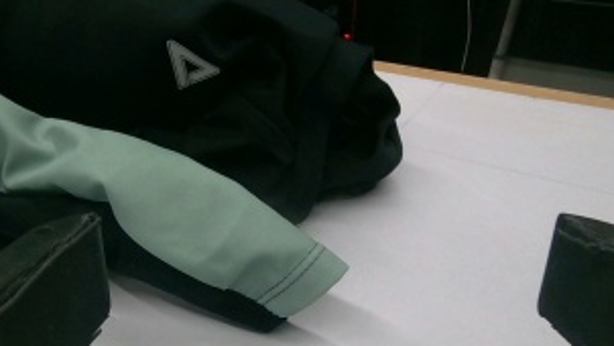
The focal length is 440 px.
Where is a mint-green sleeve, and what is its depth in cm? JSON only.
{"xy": [151, 200], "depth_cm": 16.7}
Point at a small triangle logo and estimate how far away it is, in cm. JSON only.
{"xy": [190, 66], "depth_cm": 20.4}
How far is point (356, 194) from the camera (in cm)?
26.3
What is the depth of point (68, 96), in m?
0.209
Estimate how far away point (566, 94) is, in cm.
43.0
